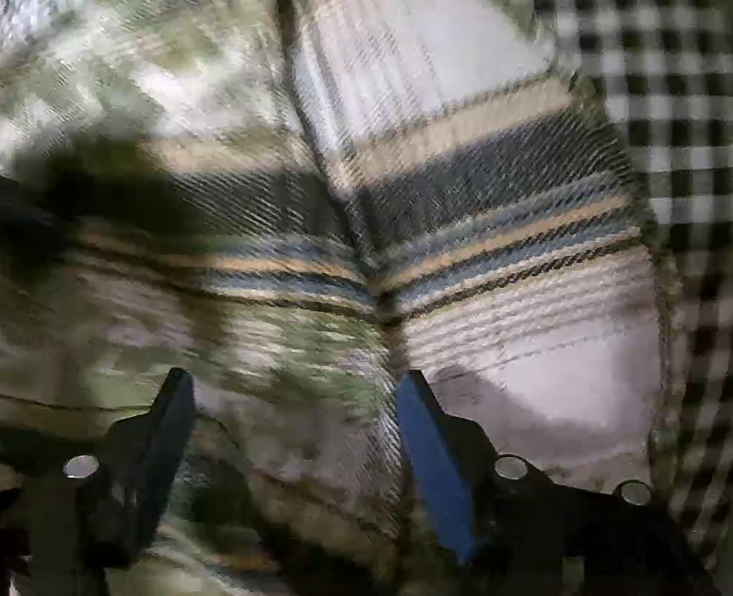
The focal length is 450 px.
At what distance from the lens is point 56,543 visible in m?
0.053

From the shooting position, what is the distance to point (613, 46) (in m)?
0.114

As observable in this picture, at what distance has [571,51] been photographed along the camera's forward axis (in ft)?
0.390

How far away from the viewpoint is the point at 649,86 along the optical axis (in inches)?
4.50

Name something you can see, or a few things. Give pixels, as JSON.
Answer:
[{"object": "striped band", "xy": [480, 194]}]

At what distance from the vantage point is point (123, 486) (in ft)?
0.230

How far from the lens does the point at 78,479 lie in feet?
0.223

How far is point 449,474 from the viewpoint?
89mm
